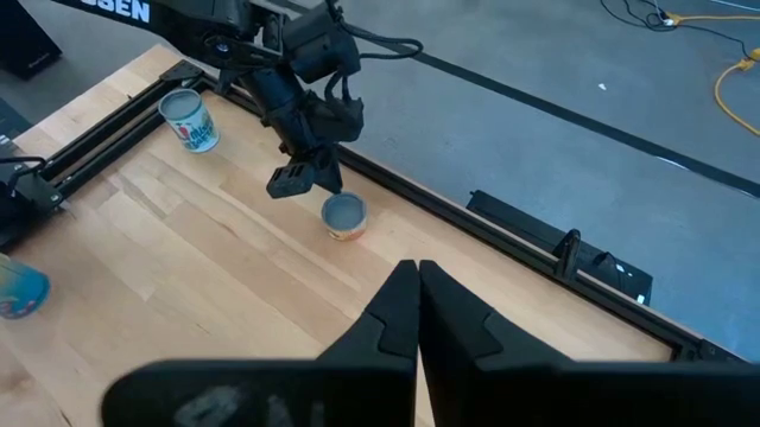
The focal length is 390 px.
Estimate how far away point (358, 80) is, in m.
1.955
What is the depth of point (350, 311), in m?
0.510
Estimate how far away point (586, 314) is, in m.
0.497
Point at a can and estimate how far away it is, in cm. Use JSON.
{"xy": [183, 110], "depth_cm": 60.5}
